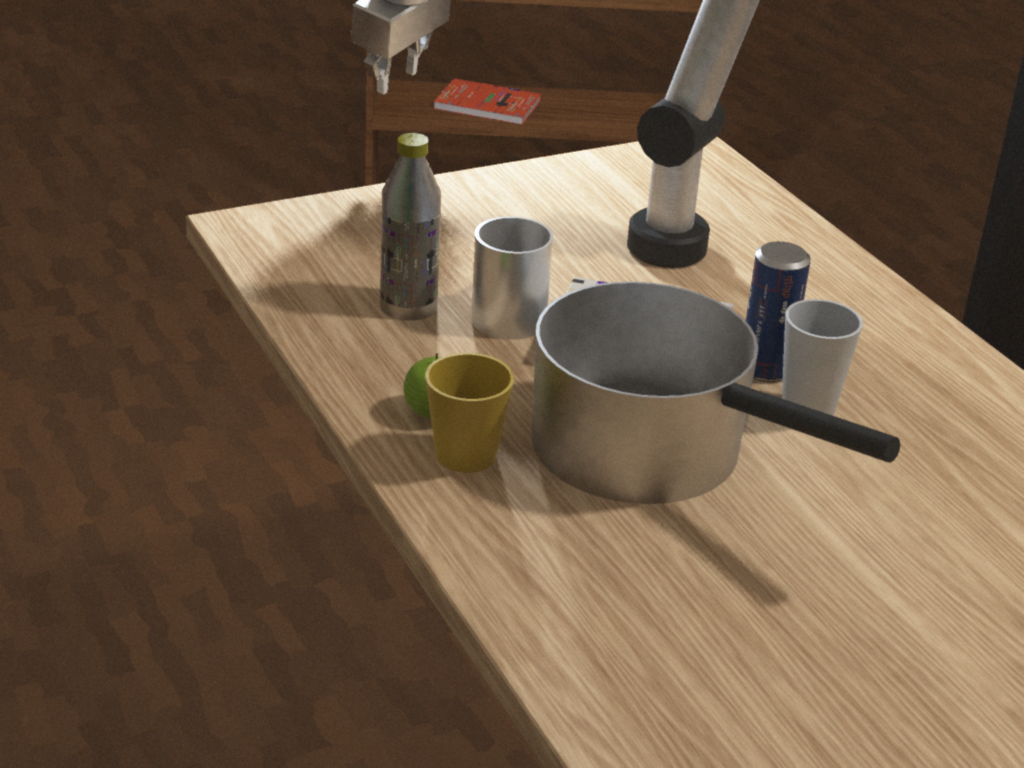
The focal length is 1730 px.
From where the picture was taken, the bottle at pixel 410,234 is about 172 cm away.
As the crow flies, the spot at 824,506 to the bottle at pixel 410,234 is 49 cm.
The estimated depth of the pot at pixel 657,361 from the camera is 168 cm.
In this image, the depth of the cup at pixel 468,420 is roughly 152 cm.
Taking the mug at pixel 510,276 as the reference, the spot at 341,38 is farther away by 285 cm.
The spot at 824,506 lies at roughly 155 cm from the camera.
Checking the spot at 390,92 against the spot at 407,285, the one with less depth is the spot at 407,285.
